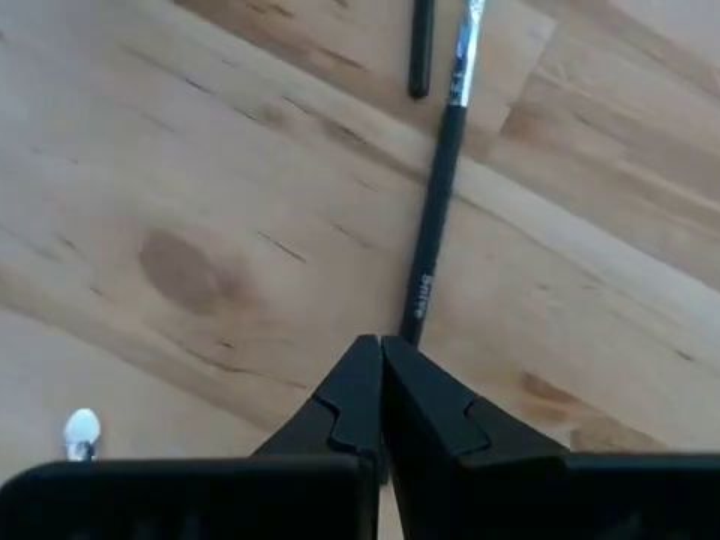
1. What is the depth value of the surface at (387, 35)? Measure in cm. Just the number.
13.3
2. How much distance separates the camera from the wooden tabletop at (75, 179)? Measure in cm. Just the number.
13.1
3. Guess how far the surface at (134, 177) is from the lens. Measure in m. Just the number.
0.132
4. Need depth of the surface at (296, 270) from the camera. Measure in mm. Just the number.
134
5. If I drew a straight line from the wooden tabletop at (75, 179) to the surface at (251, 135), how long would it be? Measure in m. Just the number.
0.051
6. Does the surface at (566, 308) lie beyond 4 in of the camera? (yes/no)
yes
